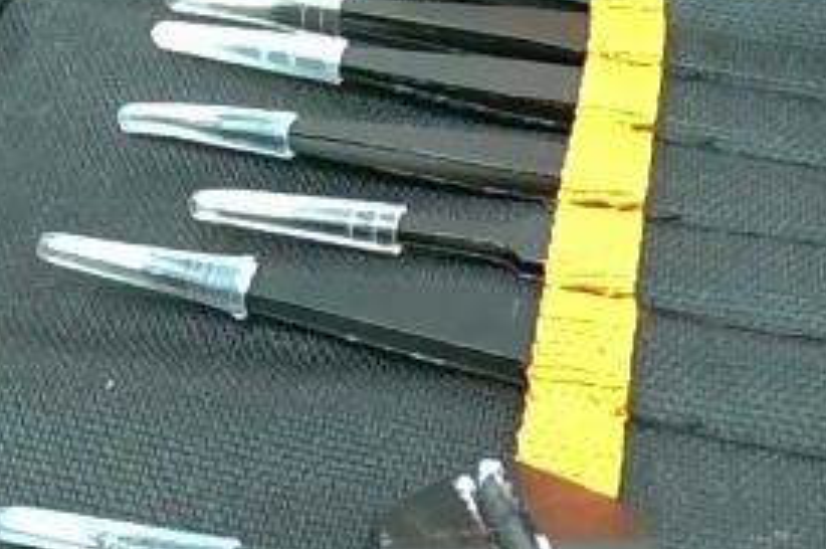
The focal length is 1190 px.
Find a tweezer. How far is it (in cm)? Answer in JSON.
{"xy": [504, 164], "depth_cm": 14.3}
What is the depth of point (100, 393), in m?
0.13
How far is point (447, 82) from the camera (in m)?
0.15
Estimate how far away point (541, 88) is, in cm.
15.3
